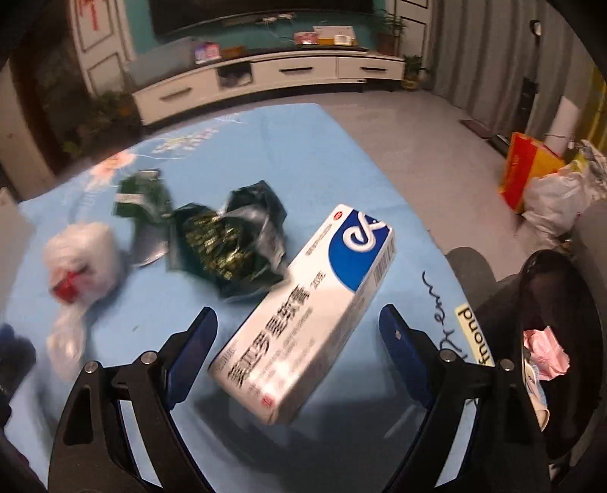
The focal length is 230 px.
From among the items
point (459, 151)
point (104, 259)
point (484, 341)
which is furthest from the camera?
point (459, 151)

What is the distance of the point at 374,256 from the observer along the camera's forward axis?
125 mm

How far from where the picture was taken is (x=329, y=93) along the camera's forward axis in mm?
1481

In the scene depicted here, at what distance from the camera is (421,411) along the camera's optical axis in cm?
9.0

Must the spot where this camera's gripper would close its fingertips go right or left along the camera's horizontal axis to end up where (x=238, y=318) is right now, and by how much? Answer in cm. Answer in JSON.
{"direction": "left", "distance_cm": 3.7}

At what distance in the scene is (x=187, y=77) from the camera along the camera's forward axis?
1.09 metres

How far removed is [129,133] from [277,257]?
1641 millimetres

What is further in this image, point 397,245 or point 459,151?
point 459,151

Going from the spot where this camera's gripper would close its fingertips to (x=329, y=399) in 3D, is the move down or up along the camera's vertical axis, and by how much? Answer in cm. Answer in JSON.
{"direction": "down", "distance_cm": 4.2}

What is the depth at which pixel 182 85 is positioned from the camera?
3.653ft

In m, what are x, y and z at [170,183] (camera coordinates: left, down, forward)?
(0.135, -0.066, 0.210)

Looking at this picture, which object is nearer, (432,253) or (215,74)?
(432,253)

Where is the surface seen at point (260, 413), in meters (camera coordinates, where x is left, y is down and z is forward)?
(0.017, 0.071, 0.080)

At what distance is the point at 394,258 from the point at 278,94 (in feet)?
5.58

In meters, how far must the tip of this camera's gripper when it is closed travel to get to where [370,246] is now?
0.05

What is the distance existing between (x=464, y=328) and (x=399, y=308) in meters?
0.05

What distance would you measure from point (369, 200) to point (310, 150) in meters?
0.09

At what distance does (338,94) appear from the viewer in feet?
4.84

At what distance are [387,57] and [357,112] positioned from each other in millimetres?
729

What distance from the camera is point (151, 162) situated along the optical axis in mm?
242

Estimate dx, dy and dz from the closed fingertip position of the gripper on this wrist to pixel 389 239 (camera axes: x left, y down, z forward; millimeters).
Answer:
(-53, -41, 6)

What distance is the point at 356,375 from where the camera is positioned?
107mm

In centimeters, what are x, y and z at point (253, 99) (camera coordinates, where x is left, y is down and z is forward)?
(33.6, -104.8, 140.3)

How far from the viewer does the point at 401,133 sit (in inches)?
43.20

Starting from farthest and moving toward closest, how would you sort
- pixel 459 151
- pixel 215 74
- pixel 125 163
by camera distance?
pixel 215 74
pixel 459 151
pixel 125 163

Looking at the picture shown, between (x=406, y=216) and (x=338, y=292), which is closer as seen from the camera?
(x=338, y=292)
